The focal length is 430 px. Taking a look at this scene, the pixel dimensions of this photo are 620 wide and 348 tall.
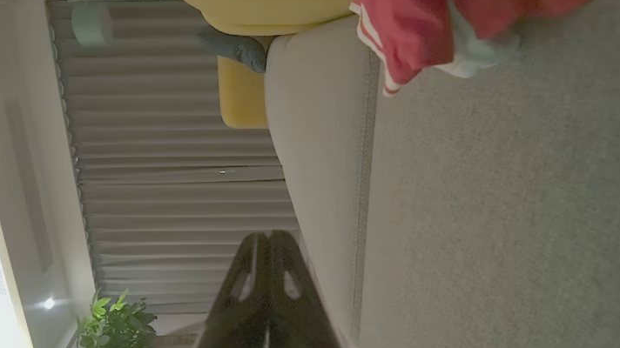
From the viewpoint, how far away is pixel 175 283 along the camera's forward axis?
4.160 meters

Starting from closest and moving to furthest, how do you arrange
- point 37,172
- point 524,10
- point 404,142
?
point 524,10, point 404,142, point 37,172

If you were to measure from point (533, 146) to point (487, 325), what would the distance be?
3.55 inches

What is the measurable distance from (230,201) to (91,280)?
1.615 metres

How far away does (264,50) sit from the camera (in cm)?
241.3

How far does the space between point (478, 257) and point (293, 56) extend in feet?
3.666

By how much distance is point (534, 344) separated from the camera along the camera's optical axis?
183 mm

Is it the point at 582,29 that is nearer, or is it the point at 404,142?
the point at 582,29

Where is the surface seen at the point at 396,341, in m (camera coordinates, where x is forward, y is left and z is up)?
(0.330, -0.067, -0.130)

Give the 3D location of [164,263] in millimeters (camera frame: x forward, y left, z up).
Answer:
(4081, 1443, -883)

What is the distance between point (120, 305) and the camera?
3.529 meters

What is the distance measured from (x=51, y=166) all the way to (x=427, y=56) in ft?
13.769

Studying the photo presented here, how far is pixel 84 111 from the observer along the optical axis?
11.841 feet

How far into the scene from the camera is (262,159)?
3.913 metres

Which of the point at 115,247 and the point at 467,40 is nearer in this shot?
the point at 467,40

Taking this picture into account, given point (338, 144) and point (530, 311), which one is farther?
point (338, 144)

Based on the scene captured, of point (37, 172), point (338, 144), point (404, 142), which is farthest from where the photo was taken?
point (37, 172)

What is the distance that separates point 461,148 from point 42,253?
4.339m

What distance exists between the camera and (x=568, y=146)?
0.167 m

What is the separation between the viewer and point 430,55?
166mm

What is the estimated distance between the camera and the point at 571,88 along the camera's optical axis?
0.167m

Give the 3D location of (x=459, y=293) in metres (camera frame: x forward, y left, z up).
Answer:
(0.239, -0.081, -0.066)

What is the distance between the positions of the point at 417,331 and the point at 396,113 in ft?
0.524
